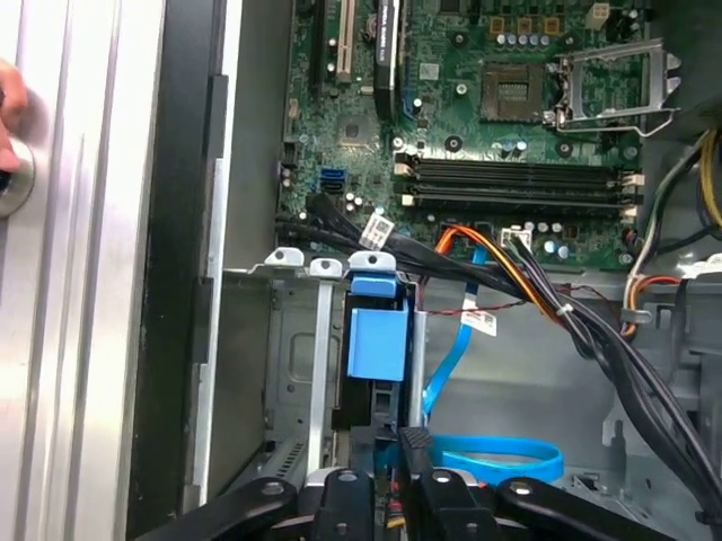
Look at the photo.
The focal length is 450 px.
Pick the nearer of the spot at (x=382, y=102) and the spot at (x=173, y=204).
The spot at (x=173, y=204).
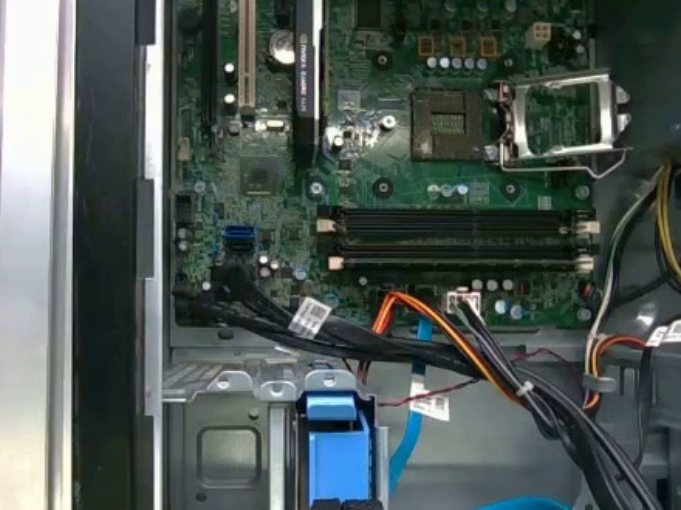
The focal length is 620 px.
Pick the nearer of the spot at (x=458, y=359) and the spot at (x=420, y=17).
The spot at (x=458, y=359).
